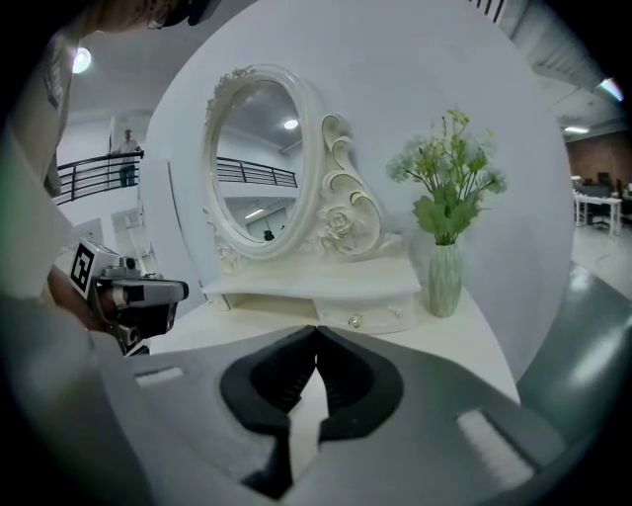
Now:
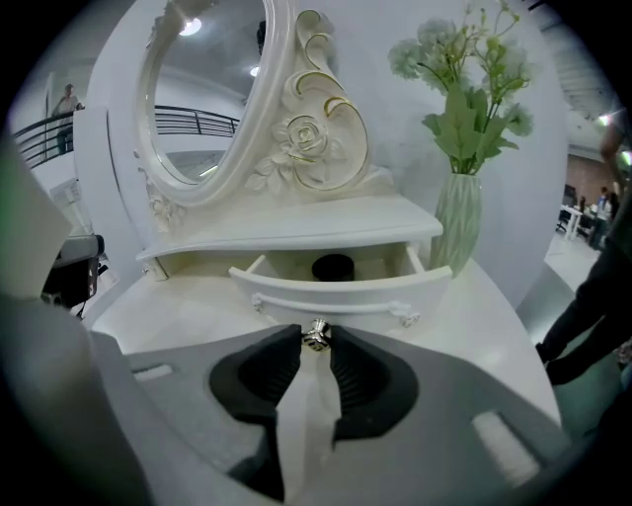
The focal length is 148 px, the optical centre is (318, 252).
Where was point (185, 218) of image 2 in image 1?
[248, 266]
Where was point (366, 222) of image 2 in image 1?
[374, 285]
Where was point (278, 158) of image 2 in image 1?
[321, 233]
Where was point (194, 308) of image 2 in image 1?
[258, 334]
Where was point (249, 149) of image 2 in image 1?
[301, 227]
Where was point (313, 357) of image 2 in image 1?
hidden
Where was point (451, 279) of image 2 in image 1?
[447, 317]
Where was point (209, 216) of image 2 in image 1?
[269, 267]
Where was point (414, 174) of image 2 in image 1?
[420, 235]
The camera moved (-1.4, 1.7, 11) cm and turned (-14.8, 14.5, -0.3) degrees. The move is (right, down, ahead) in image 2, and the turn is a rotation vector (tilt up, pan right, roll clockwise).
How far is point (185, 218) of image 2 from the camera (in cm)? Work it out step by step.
Match in image 1: (248, 266)
Lens distortion: too large to triangulate
Depth by eye ≈ 32.7 cm
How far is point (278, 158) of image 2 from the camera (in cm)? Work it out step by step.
Match in image 1: (321, 233)
Lens distortion: too large to triangulate
Depth by eye ≈ 21.2 cm
